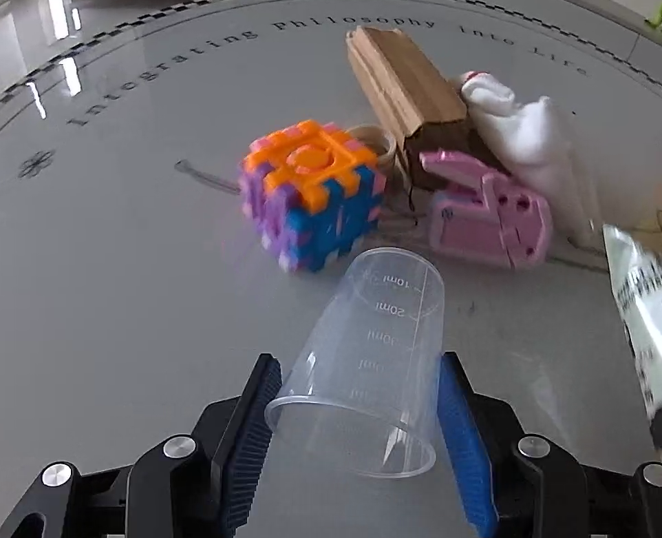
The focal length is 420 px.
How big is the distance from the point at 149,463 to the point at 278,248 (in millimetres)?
100

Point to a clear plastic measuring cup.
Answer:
(371,357)

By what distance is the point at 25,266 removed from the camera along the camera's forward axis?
0.156 metres

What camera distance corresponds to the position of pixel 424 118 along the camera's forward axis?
0.491 ft

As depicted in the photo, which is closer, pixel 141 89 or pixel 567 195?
pixel 567 195

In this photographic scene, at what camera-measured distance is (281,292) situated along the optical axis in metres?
0.156

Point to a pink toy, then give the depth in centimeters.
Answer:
[488, 219], 14.7 centimeters

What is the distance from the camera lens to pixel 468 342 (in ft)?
0.482

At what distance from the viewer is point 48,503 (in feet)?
0.185

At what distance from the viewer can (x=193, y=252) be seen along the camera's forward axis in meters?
0.165

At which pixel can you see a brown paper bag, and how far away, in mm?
[406,95], 159 mm

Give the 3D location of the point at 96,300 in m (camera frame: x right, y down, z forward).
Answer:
(-0.092, 0.012, 0.149)

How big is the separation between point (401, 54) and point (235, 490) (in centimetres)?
18.5

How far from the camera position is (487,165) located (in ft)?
0.515

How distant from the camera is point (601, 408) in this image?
0.426ft

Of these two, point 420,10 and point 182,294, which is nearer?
point 182,294

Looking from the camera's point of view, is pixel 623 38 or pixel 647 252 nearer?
pixel 647 252

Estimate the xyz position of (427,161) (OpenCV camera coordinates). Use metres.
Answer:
(0.034, -0.038, 0.144)

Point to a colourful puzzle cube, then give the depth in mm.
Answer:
(313, 205), 134 mm

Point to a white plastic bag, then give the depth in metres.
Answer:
(530, 136), 0.143 metres

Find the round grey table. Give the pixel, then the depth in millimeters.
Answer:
[82, 315], 144 millimeters

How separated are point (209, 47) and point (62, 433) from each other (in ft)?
0.914

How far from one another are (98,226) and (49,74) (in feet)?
0.694
